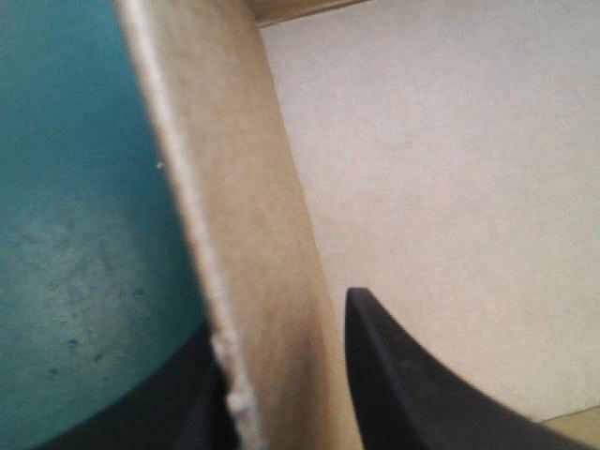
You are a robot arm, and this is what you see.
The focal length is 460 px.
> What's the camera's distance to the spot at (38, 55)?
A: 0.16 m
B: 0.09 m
A
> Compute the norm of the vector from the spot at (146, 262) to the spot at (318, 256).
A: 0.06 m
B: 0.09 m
A
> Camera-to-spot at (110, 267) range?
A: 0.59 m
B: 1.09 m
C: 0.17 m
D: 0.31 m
C
